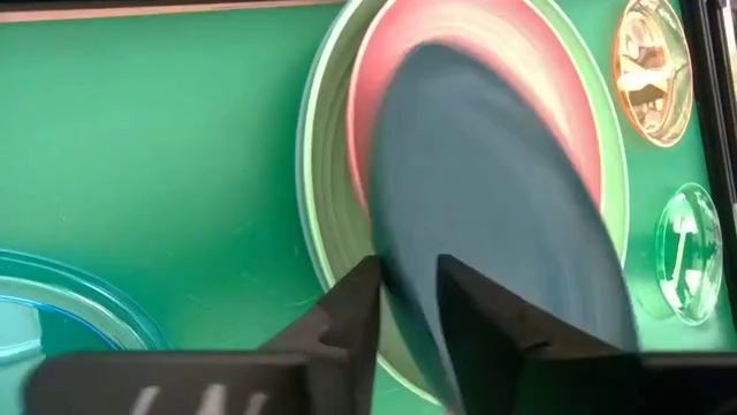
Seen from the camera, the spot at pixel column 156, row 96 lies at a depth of 6.1 inches.
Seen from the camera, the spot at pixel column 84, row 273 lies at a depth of 5.6 inches.
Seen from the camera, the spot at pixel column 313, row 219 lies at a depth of 6.1 inches.
